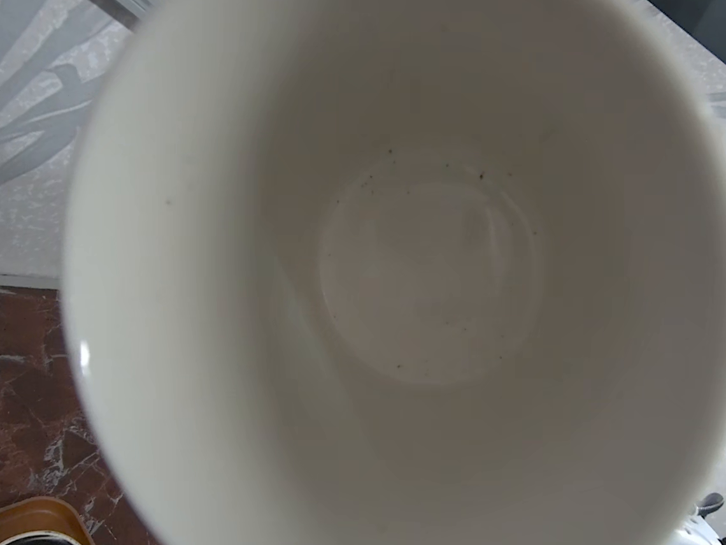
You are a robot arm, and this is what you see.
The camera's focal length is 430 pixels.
> The spot at 373,537 — depth? No need to be exact. Reply in plain English.
Looking through the camera, the spot at 373,537 is about 7 centimeters away.
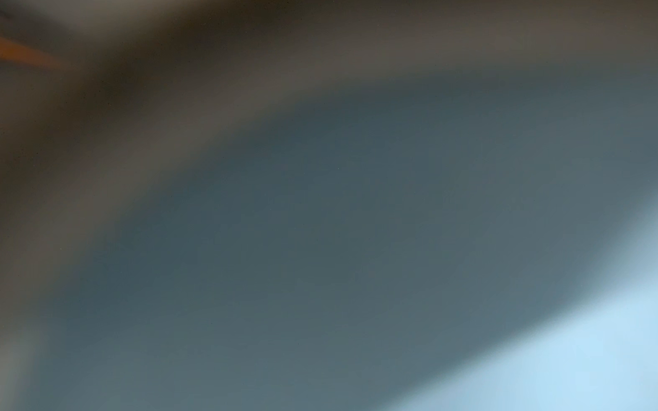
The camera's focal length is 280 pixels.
> The spot at 204,37 — depth? No need to be exact. Reply in plain English.
Looking through the camera, the spot at 204,37 is about 4 centimeters away.
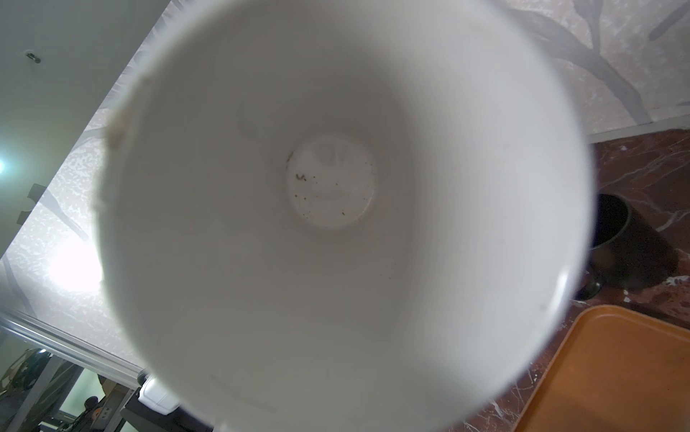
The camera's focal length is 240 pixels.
> The spot at 547,369 — depth? No need to be exact. Reply in plain English.
Looking through the camera, the spot at 547,369 is about 33 centimeters away.
